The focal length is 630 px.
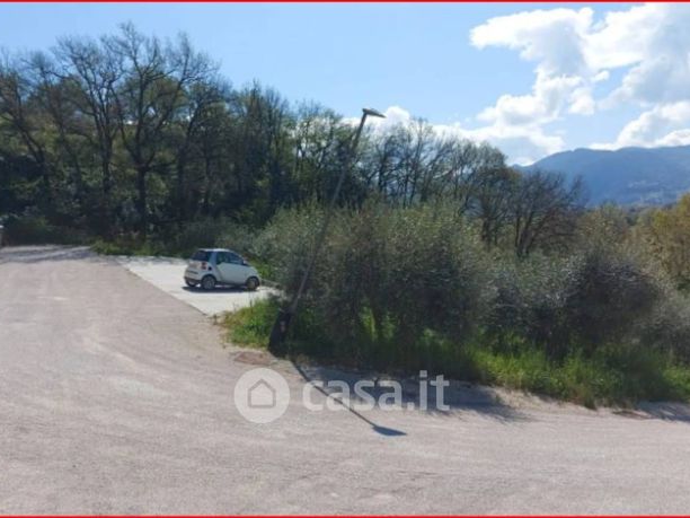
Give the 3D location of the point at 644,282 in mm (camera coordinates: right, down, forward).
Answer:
(7607, 602, 15988)

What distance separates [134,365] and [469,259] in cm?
707

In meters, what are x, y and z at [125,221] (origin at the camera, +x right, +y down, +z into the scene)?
(-17.39, -2.95, 49.70)

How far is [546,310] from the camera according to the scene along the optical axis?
16399mm

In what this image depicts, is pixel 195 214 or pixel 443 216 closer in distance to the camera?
pixel 443 216

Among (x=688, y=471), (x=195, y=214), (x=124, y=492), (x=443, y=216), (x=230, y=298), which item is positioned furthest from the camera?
(x=195, y=214)

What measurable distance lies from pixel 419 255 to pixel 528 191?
51.1 m

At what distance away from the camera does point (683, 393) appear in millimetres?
14888

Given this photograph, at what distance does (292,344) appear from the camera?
45.7 feet

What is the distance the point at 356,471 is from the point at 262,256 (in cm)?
2468

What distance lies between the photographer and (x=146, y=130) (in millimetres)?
49804

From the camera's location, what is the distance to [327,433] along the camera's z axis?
785 cm

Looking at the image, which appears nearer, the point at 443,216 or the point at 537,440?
the point at 537,440

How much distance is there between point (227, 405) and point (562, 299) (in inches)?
407

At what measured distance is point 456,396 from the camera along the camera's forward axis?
37.7 feet

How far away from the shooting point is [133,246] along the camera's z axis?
142ft

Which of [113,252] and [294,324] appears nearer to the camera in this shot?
[294,324]

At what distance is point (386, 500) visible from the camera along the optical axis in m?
5.59

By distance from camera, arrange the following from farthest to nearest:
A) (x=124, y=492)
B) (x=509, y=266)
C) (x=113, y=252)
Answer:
(x=113, y=252) → (x=509, y=266) → (x=124, y=492)

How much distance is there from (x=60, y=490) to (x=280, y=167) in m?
52.4

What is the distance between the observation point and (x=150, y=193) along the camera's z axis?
2041 inches

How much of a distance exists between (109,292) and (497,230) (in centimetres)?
4177

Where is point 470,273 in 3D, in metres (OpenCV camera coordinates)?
(2.67, 0.31, 13.32)
